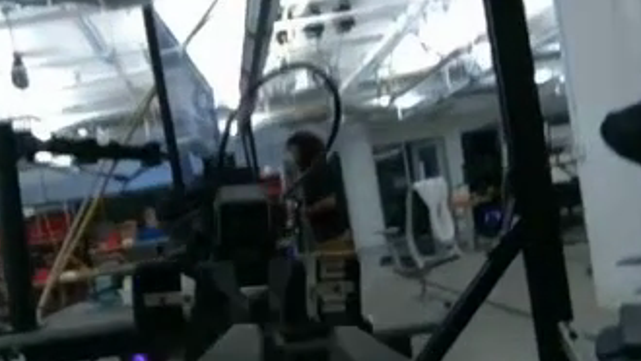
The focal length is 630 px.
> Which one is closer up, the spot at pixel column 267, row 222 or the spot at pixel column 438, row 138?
The spot at pixel column 267, row 222
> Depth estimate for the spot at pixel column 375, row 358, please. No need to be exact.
About 9 centimeters
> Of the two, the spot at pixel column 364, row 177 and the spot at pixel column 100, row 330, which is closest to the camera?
The spot at pixel column 100, row 330
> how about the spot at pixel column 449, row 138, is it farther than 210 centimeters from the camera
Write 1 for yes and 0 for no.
1
